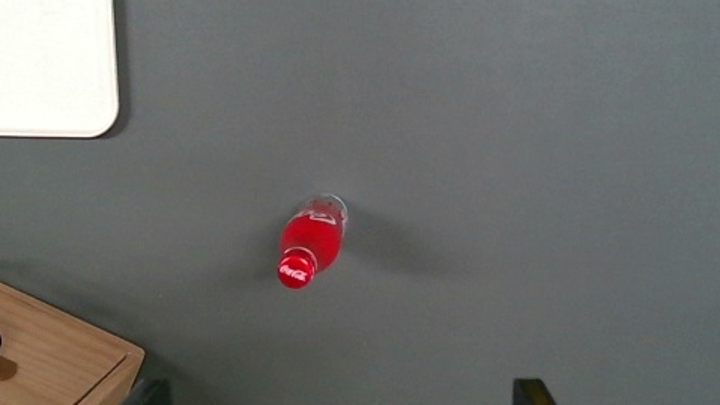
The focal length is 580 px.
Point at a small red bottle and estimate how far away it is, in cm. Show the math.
Location: (310, 244)
Edges: (283, 234), (338, 248)
Size in the image = sqrt((338 - 283)^2 + (248 - 234)^2) = 57 px
Real size: about 4.9 cm
Distance = focal length * real size / size in the image = 580 * 4.9 / 57 = 49.9 cm
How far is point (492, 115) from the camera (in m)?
0.60
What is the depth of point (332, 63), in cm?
59.1
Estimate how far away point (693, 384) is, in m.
0.65
